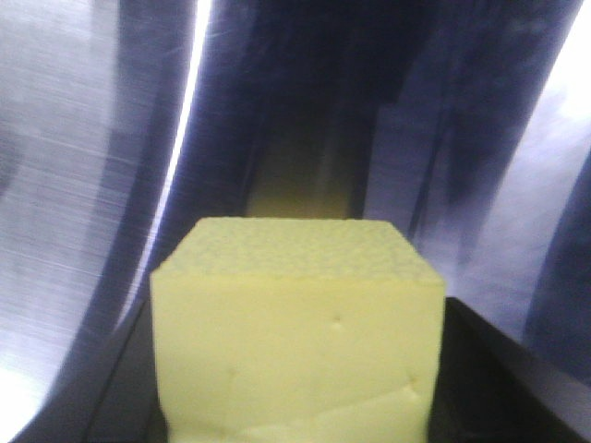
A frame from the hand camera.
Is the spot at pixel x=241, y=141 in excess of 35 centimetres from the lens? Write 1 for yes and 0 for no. 0
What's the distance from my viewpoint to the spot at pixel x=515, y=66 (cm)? about 18.7 centimetres
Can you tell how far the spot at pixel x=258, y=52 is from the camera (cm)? about 18.7 centimetres
